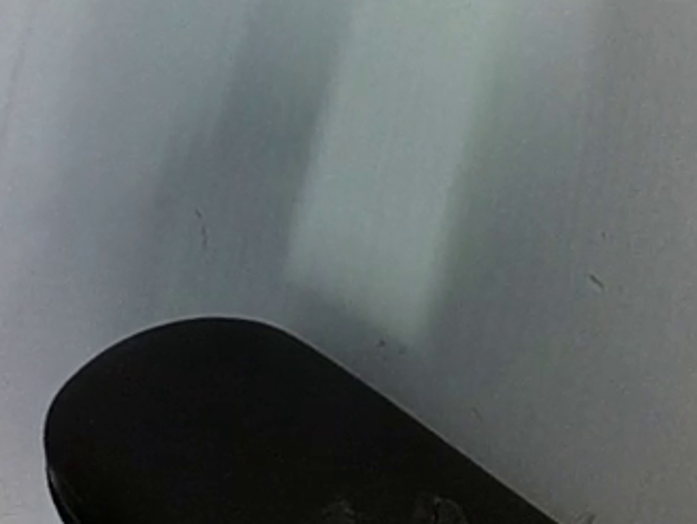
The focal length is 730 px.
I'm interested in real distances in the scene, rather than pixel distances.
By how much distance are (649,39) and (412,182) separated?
5.8 centimetres

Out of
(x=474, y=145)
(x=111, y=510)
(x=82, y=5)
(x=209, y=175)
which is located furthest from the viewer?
(x=82, y=5)

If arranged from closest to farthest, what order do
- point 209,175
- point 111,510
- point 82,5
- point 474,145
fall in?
point 111,510 < point 474,145 < point 209,175 < point 82,5

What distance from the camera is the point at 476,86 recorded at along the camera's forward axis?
0.15 m

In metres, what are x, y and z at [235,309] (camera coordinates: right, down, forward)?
(-0.028, 0.012, 0.178)

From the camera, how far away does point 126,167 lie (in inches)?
7.91

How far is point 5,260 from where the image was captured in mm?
231

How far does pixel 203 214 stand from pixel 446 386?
0.253ft

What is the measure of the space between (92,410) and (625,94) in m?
0.12

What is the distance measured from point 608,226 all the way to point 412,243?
42 mm

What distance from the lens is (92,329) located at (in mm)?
205

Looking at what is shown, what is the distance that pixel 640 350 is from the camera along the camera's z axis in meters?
0.13

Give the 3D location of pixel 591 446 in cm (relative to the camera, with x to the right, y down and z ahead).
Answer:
(4.6, 3.6, 13.4)

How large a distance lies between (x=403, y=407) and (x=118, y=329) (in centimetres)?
8.9

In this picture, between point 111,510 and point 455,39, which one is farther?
point 455,39

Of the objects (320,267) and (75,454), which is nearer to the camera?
(75,454)

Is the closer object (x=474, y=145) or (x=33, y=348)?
(x=474, y=145)

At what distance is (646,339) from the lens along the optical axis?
12.9 cm

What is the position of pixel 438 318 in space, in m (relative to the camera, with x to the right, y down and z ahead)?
(0.018, 0.012, 0.151)

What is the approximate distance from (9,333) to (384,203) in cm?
14.4

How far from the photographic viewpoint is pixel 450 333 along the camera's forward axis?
0.491ft

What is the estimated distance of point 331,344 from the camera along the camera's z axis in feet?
0.54

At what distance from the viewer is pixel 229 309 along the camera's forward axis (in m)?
0.18
